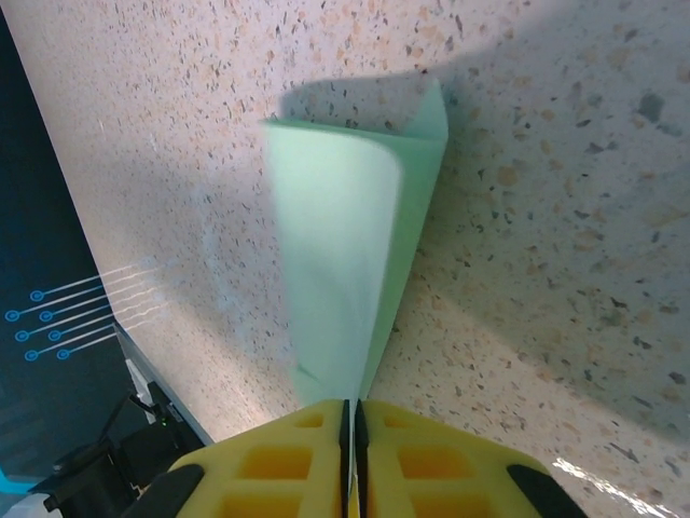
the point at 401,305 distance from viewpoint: 0.127 meters.
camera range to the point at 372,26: 0.101 meters.
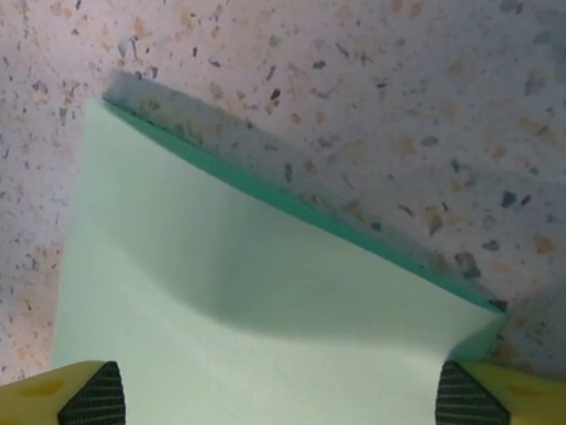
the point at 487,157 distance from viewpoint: 0.083 meters.
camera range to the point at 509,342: 0.088 meters.
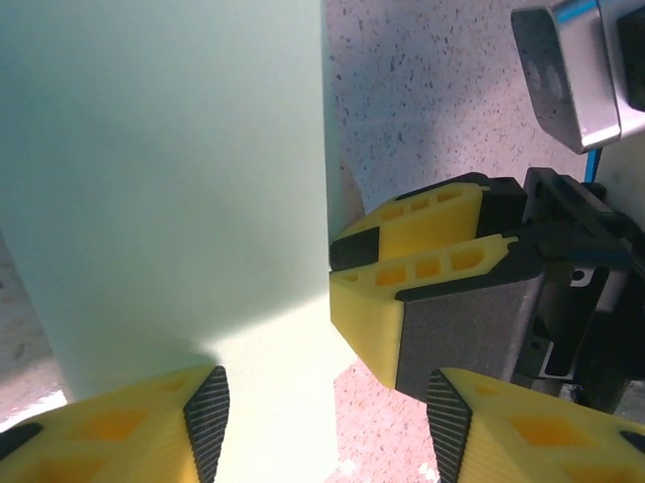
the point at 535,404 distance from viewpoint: 0.069 meters.
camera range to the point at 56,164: 0.079 meters.
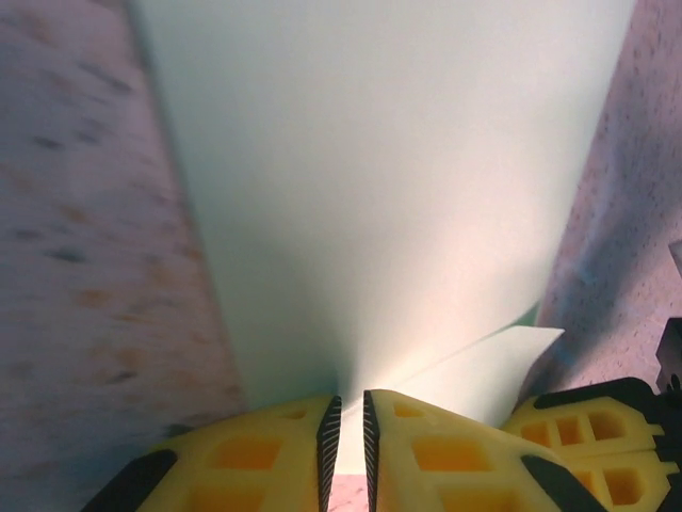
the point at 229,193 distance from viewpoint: 0.060 meters.
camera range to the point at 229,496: 0.056 meters.
